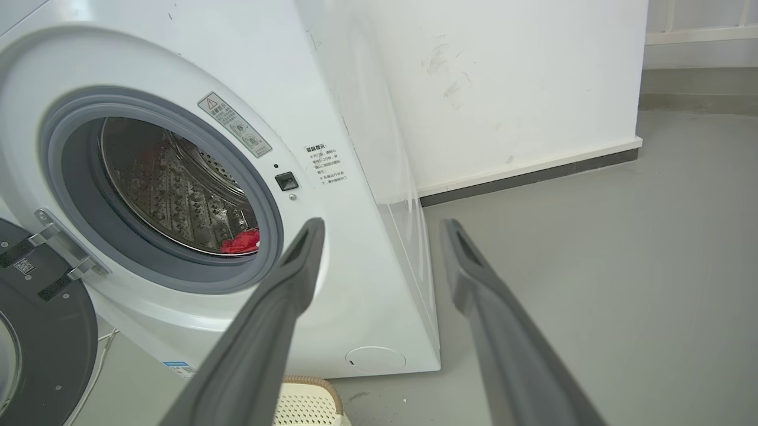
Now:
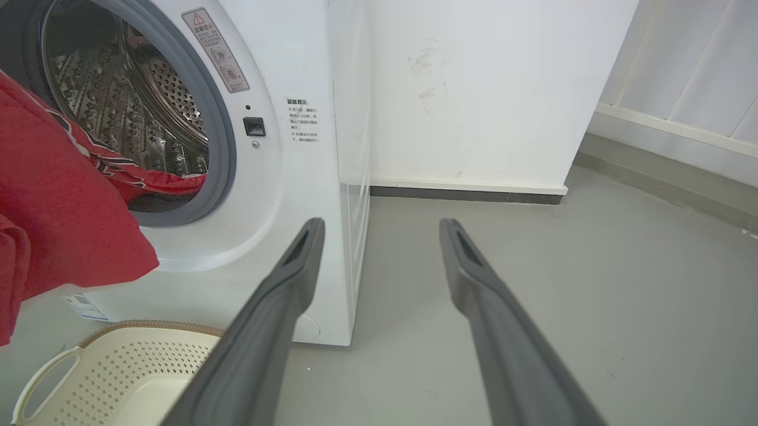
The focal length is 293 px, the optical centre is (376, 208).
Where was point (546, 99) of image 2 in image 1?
[584, 50]
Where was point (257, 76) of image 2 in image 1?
[274, 136]
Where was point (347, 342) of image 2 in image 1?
[437, 366]
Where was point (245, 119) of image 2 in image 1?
[277, 177]
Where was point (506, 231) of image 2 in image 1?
[581, 206]
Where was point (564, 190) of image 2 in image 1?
[638, 142]
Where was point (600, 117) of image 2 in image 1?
[655, 49]
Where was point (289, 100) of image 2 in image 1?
[308, 149]
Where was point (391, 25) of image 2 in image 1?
[396, 38]
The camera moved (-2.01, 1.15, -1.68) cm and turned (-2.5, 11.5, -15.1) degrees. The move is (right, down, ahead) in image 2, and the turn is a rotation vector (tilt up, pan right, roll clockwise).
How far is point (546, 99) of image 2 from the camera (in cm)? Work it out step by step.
In image 1: (584, 50)
Lens distortion: small
Without the rotation = (584, 50) rotated by (2.5, -11.5, 15.1) degrees = (540, 101)
Shift in x = 540 − 546 = -6 px, too small to triangulate
Depth by eye ≈ 83.6 cm
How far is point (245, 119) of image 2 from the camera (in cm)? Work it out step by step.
In image 1: (277, 177)
Lens distortion: small
Without the rotation = (277, 177) rotated by (2.5, -11.5, 15.1) degrees = (220, 125)
Shift in x = 220 − 245 = -25 px
Pixels from centre = 220 − 376 = -156 px
Depth = (focal length × move right − pixels from centre × move ahead) ÷ shift = (293 × (-2.01) − (-156) × (-1.68)) ÷ (-25) = (-588.93 − 262.08) ÷ (-25) = -851.01 ÷ (-25) = 34.0 cm
